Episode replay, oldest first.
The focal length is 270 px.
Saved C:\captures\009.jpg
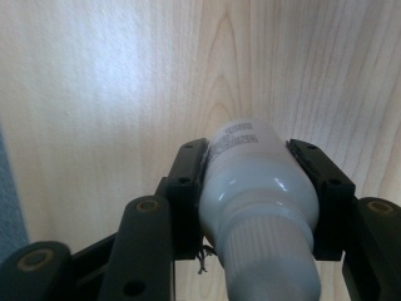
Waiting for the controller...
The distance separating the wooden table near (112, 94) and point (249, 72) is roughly 7.8 cm.
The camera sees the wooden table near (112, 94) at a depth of 15.6 cm.
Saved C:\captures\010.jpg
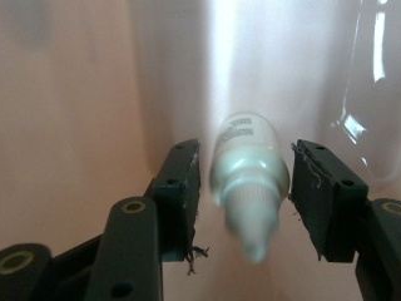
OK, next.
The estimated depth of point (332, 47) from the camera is 11.8 cm.
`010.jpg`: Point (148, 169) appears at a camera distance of 15.7 cm.
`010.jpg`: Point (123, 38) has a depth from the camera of 12.9 cm.
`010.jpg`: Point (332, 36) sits 11.6 cm from the camera.
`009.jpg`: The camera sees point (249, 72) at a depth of 14.9 cm.
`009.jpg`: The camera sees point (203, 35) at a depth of 14.3 cm.
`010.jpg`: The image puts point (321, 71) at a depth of 12.3 cm.
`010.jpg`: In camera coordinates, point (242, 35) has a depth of 12.1 cm.
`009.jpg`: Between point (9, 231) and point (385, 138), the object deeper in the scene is point (9, 231).
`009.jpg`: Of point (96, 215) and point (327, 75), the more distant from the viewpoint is point (96, 215).
